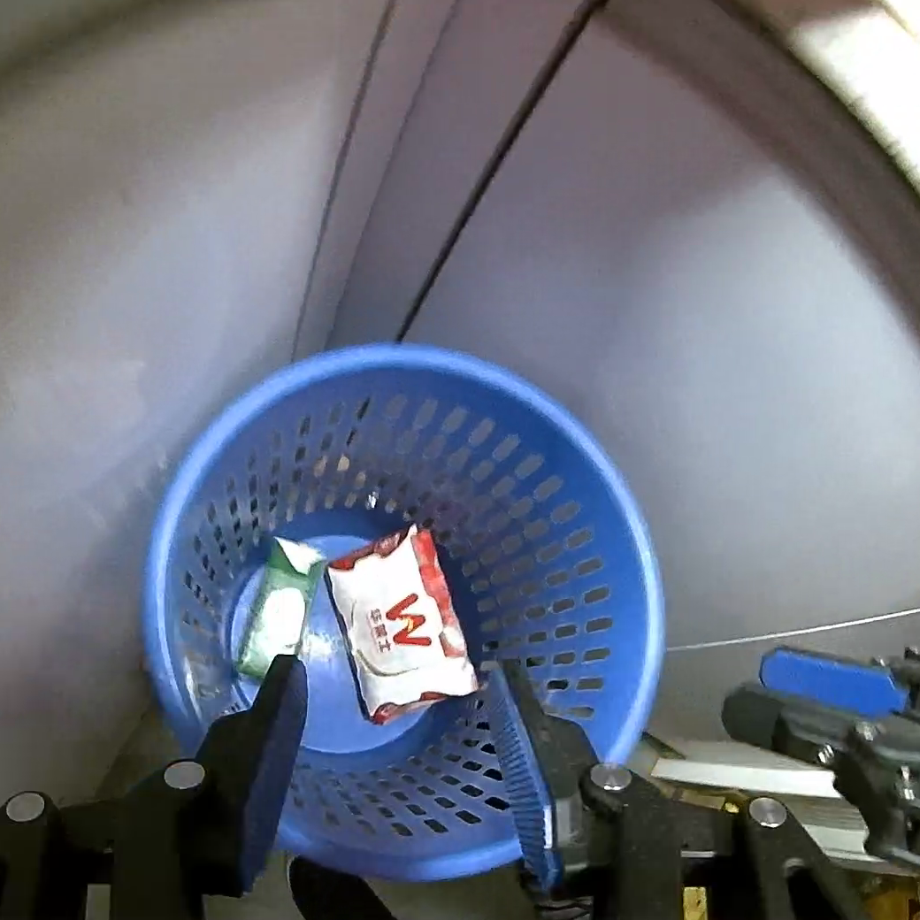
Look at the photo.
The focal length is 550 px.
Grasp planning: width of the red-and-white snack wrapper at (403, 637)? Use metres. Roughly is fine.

0.09 metres

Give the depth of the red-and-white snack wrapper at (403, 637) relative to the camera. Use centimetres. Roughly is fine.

42 centimetres

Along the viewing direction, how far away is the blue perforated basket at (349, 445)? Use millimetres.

336 millimetres

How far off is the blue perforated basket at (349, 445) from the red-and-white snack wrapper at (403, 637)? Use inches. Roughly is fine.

7 inches

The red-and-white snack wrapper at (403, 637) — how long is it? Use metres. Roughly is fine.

0.14 metres

